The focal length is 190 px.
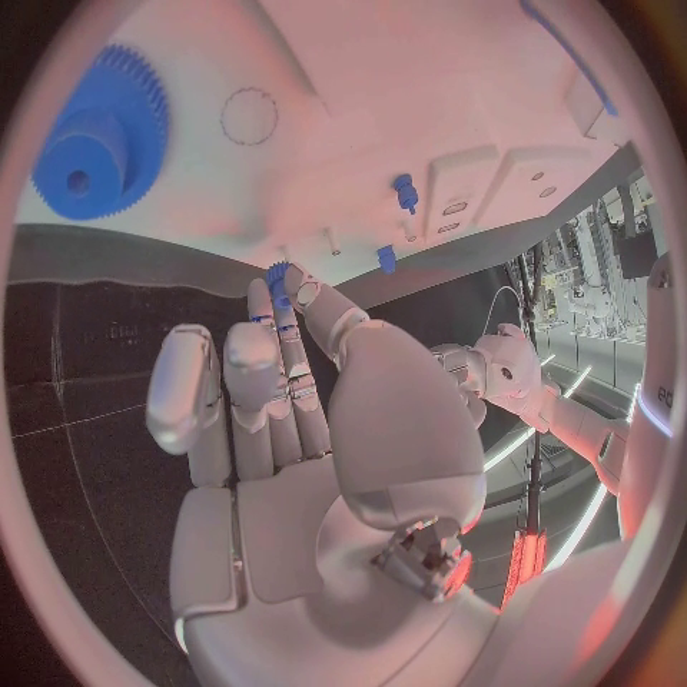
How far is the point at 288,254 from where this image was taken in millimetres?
177

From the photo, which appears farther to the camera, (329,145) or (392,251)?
(392,251)

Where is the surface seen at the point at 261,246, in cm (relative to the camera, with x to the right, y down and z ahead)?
(-6.4, -6.5, 14.9)

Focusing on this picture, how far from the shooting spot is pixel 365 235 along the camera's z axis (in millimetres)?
183

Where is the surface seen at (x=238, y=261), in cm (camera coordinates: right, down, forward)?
(-9.0, -6.0, 15.8)

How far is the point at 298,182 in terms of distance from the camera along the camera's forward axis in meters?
0.096

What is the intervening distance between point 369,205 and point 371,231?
0.140 feet

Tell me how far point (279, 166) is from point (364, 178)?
5.4 centimetres

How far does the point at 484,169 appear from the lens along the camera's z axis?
0.311ft

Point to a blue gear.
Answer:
(102, 136)

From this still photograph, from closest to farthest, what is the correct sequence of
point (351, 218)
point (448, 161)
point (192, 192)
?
point (192, 192), point (448, 161), point (351, 218)

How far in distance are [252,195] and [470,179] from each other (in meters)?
0.154

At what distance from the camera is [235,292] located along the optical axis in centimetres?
22.6

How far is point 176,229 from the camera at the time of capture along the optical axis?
0.292 feet

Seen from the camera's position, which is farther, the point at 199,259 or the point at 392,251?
the point at 392,251

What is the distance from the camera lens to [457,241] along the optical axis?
244 mm

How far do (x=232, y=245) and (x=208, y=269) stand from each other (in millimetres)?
42

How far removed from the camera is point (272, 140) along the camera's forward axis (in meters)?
0.066
